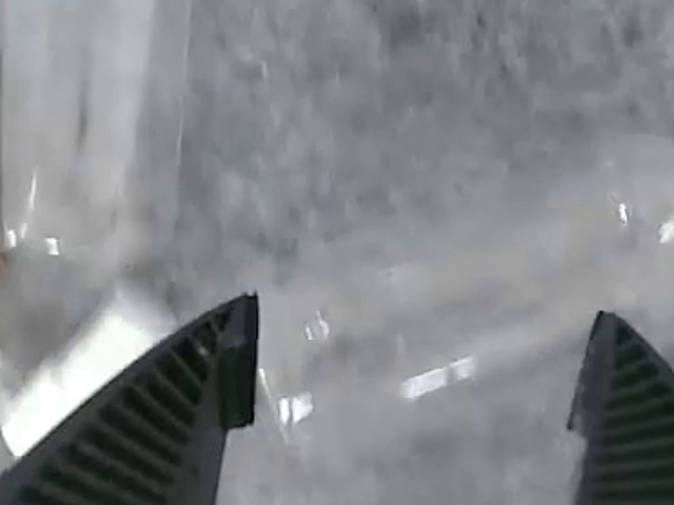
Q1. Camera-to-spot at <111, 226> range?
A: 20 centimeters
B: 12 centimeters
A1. A

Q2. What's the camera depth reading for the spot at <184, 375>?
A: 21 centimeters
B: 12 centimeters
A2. B

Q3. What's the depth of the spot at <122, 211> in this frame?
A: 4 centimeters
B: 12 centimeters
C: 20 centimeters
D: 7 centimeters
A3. C

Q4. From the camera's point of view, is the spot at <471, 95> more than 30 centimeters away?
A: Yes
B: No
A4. B

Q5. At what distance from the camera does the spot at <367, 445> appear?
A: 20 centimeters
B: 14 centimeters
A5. A

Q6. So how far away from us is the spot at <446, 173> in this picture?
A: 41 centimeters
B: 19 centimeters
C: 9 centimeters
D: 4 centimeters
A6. B

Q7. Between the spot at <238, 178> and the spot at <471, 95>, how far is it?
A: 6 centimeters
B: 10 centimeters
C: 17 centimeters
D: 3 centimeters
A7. A

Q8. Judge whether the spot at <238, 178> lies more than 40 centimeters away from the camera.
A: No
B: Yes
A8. A

